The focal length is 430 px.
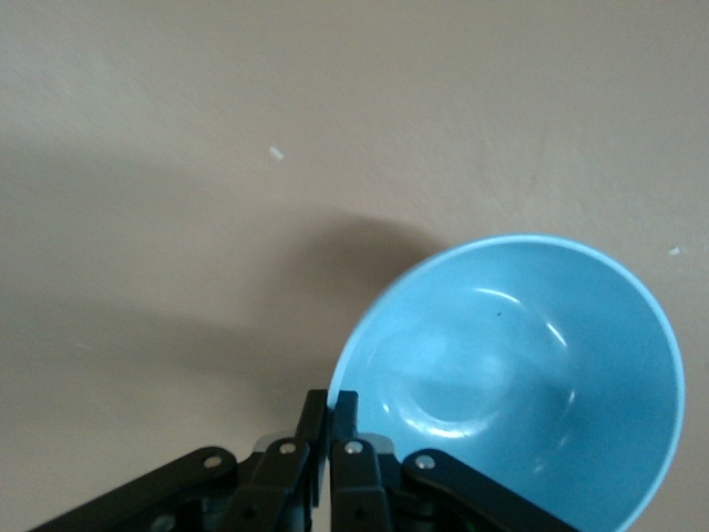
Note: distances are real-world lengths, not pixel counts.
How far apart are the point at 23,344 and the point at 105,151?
10.3 cm

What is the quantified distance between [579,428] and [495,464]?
0.132ft

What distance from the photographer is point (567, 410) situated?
19.1cm

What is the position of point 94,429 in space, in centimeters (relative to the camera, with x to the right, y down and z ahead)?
(-13.7, 8.3, 22.2)

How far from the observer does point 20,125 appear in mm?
189

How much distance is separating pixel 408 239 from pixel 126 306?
14.6cm

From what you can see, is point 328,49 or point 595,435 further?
point 328,49

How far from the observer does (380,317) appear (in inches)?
7.14

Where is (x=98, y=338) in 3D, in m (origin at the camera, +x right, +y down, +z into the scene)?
(-0.130, 0.034, 0.213)

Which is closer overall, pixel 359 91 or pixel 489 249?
pixel 489 249

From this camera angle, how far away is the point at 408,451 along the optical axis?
19.1cm

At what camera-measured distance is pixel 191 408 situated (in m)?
0.23

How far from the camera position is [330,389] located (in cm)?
14.8

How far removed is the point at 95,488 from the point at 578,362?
253 mm

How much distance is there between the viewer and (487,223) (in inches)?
9.07

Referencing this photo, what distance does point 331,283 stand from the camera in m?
0.23

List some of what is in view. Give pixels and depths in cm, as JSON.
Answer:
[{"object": "blue bowl", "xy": [521, 377], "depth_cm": 19.9}]

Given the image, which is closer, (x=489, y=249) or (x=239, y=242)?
(x=489, y=249)
